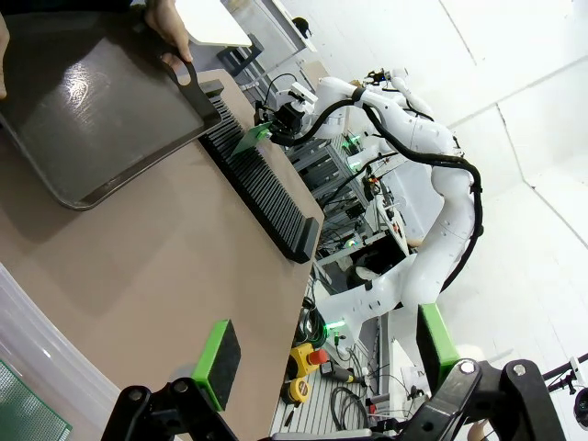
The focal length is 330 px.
The spot at column 216, row 282 has a depth from the camera of 0.55 metres.
The real-world distance between the spot at column 68, row 329 and the spot at column 539, row 284 is approximately 3.31 metres.
From the look of it, the spot at column 519, row 316 is 2.34 metres from the camera.
